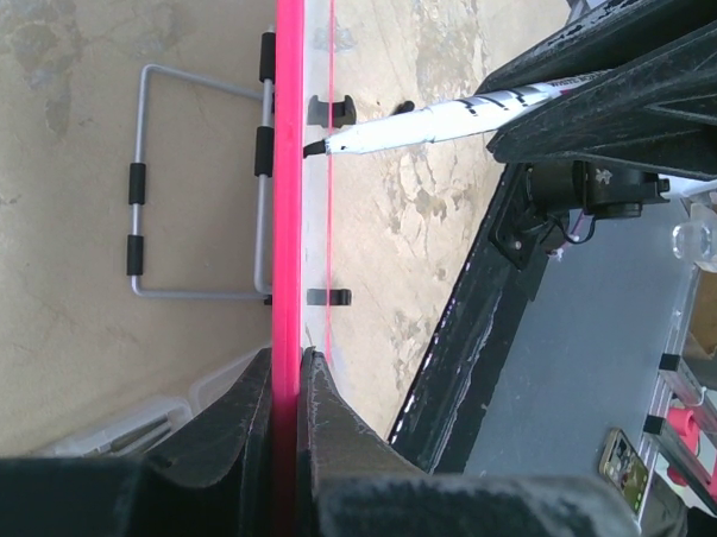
For the point at 243,191 and the point at 112,108, which is farther from the camera? The point at 243,191.
depth of the point at 175,326
[inches] Round it. Write numbers in words. Thirteen inches.
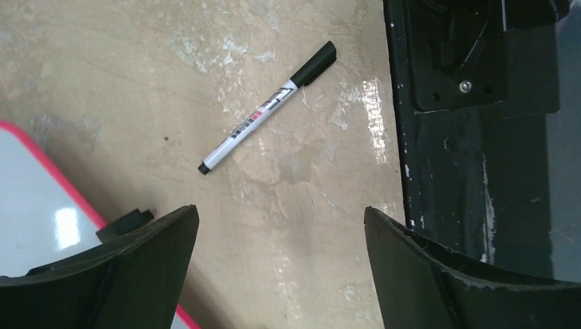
For the point at 486,142 and the whiteboard seen at 34,199, which is farther from the camera? The point at 486,142.
depth of the marker seen at 264,113
[inches] Round it. Write numbers in words. Nine inches.
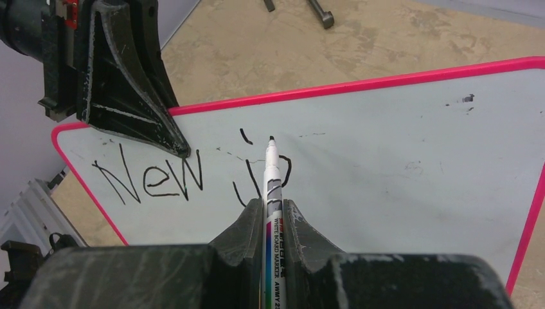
For the whiteboard seen at 399,167 and the marker seen at 272,186, which is farther from the camera? The whiteboard.
depth of the point at 68,62
[inches] Round it. Write numbers in words. Seven inches.
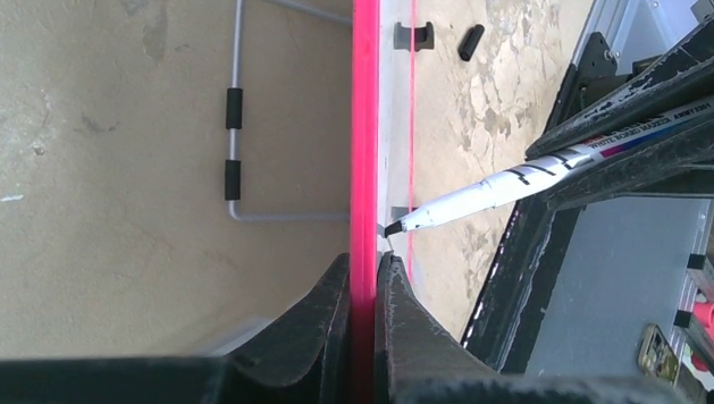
For the point at 613,218 and the point at 459,133, which is farther from the camera? The point at 613,218.
depth of the point at 664,205
[inches] Round it. Write numbers in words. Thirty-one inches.
